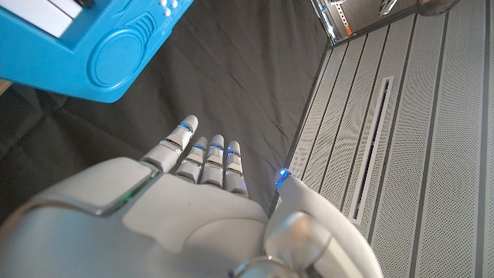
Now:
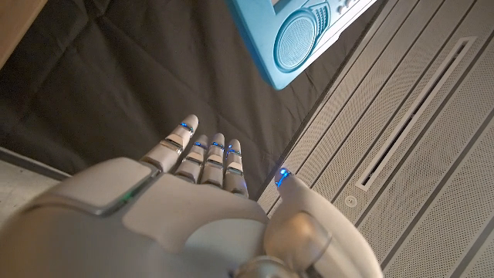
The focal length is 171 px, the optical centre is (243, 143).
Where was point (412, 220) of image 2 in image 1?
[412, 246]
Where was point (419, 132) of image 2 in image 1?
[384, 156]
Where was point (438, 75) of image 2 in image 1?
[379, 107]
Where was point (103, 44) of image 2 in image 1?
[60, 136]
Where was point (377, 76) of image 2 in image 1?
[333, 115]
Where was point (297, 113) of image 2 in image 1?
[275, 161]
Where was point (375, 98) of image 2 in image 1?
[338, 133]
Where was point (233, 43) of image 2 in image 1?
[203, 111]
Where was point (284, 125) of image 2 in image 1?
[266, 177]
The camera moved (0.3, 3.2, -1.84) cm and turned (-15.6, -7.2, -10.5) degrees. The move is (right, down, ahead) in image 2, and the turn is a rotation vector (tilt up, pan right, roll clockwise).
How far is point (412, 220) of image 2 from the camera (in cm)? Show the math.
Match in image 1: (412, 246)
Lens distortion: small, but non-square pixels can throw off triangulation
Depth ≈ 93.5 cm
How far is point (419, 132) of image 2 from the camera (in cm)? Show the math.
Match in image 1: (384, 156)
Lens distortion: small
With the camera's turn undone = (384, 156) rotated by (15.6, 7.2, 10.5) degrees = (422, 139)
Parallax in y = 139 − 132 = 7 px, too small to triangulate
Depth ≈ 108.0 cm
